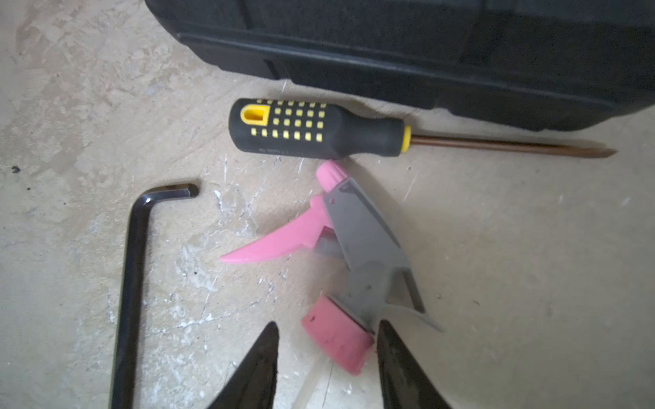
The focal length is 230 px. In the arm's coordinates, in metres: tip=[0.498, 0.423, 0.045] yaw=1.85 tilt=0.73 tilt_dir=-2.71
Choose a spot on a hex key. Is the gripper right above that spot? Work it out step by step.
Hex key: pixel (131, 283)
Where the gripper would land: (327, 335)
Offset right in the picture ≈ -0.119 m
Offset up in the picture ≈ 0.015 m
Picture right, in the arm's axes = (cos(yaw), sin(yaw)) = (cos(1.85), sin(1.85)) = (-0.276, 0.961)
Picture up, in the arm's axes = (-sin(yaw), cos(yaw)) = (-0.961, -0.276)
Move = offset right × picture right + offset up × picture up = -0.119 × (-0.276, 0.961) + 0.015 × (-0.961, -0.276) = (0.018, -0.118) m
Goal = tip + move = (0.498, 0.423) + (0.018, -0.118) = (0.516, 0.305) m
Length of the move = √(0.018² + (-0.118)²) = 0.119 m
Lined up (within 0.02 m)? 0.119 ≥ 0.02, so no
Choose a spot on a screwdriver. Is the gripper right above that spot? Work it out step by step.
Screwdriver: pixel (319, 129)
Where the gripper would land: (327, 335)
Offset right in the picture ≈ -0.004 m
Offset up in the picture ≈ 0.088 m
Picture right, in the arm's axes = (cos(yaw), sin(yaw)) = (cos(1.85), sin(1.85)) = (-0.276, 0.961)
Picture up, in the arm's axes = (-sin(yaw), cos(yaw)) = (-0.961, -0.276)
Move = offset right × picture right + offset up × picture up = -0.004 × (-0.276, 0.961) + 0.088 × (-0.961, -0.276) = (-0.083, -0.028) m
Goal = tip + move = (0.498, 0.423) + (-0.083, -0.028) = (0.415, 0.395) m
Length of the move = √((-0.083)² + (-0.028)²) = 0.088 m
Lined up (within 0.02 m)? 0.088 ≥ 0.02, so no
